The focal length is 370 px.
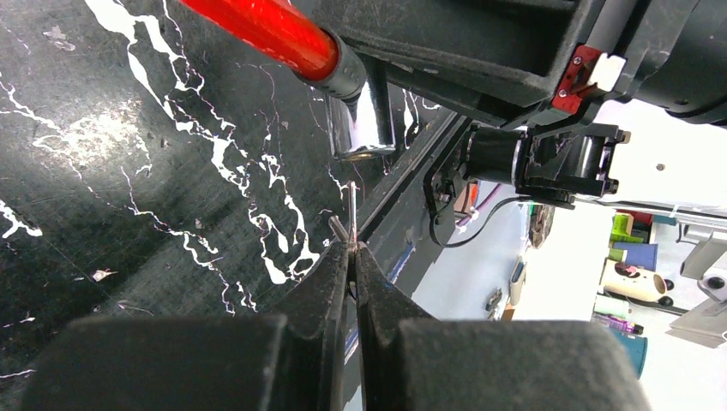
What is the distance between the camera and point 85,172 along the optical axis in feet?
0.447

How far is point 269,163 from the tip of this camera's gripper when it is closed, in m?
0.085

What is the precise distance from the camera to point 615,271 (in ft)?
8.367

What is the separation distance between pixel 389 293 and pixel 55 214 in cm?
12.4

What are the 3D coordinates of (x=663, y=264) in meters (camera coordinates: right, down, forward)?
(2.154, 0.388, 2.572)

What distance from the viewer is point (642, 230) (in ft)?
9.298

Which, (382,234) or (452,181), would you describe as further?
(452,181)

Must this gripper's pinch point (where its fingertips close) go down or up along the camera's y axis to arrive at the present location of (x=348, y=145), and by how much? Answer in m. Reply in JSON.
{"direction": "up", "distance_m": 0.040}

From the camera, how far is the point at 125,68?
14.0 cm

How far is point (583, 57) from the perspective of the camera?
4.15 inches

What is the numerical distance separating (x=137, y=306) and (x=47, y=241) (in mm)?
47

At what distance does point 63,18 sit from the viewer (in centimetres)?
12.2

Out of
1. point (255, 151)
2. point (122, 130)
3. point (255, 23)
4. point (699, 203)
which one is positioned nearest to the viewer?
point (255, 23)

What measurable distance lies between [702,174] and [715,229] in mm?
418

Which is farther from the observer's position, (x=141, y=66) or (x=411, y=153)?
(x=411, y=153)

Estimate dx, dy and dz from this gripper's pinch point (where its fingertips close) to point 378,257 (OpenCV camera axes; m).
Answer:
(0.022, 0.026, 0.187)

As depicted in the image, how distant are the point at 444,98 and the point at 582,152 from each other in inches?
10.00

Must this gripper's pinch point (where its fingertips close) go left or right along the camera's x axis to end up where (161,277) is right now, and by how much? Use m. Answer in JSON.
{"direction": "left", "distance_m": 0.087}

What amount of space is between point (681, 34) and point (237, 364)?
0.472 feet

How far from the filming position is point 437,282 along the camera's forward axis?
461 millimetres

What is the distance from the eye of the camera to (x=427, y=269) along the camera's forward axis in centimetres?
42.2

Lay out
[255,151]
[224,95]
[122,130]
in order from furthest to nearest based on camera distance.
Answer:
1. [255,151]
2. [224,95]
3. [122,130]

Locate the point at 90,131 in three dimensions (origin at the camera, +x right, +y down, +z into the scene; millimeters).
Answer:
(-98, -29, 135)

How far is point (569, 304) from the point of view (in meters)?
2.369

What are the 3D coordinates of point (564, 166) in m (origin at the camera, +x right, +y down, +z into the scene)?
(0.196, -0.040, 0.347)

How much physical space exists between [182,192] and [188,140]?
23 mm
